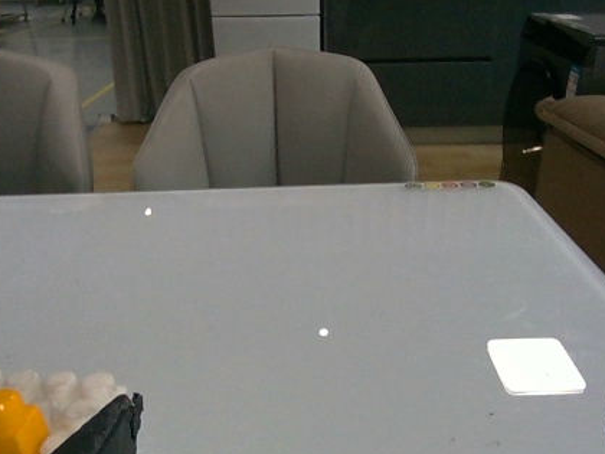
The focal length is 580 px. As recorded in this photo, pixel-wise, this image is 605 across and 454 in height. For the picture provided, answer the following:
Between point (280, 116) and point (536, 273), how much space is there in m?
0.564

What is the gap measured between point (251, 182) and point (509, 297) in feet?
1.889

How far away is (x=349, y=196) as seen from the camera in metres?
0.874

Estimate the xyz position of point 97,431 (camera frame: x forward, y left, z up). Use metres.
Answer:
(0.084, 0.031, -0.031)

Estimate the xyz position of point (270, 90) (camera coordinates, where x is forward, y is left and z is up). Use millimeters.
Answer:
(1058, 58, 246)

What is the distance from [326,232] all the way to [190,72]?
18.03 inches

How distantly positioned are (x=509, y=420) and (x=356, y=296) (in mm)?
220

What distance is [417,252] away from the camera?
28.04 inches

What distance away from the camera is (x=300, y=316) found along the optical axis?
23.20 inches

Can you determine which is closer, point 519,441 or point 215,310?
point 519,441

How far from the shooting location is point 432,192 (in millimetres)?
884

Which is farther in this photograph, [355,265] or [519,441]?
[355,265]

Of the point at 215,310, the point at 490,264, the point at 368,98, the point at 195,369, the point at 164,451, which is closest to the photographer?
the point at 164,451

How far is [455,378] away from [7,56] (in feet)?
3.269

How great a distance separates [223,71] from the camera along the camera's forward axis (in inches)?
41.31

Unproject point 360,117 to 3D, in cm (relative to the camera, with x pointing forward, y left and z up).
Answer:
(100.9, -10.1, 18.8)

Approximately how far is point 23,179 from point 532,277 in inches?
35.17

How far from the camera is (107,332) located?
57.0cm

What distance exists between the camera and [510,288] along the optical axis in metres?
0.632

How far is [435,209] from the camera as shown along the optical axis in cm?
82.7

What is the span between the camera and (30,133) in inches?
40.87

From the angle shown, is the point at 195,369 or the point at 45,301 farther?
the point at 45,301

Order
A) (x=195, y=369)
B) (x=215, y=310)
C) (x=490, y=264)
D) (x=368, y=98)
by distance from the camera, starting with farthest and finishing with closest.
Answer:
(x=368, y=98) > (x=490, y=264) > (x=215, y=310) > (x=195, y=369)
